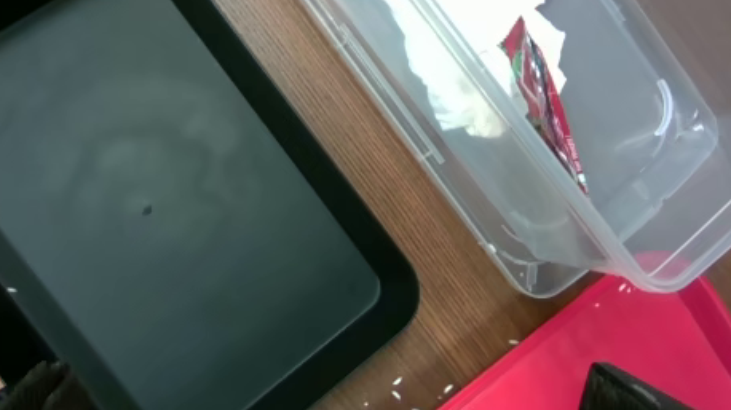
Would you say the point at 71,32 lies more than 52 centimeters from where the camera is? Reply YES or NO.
NO.
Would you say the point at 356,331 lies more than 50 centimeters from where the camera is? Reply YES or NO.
NO.
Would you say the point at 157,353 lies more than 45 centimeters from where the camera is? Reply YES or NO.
NO.
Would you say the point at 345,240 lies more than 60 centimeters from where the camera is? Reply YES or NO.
NO.
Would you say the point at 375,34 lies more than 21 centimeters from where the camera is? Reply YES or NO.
YES.
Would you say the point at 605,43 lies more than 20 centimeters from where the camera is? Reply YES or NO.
YES.
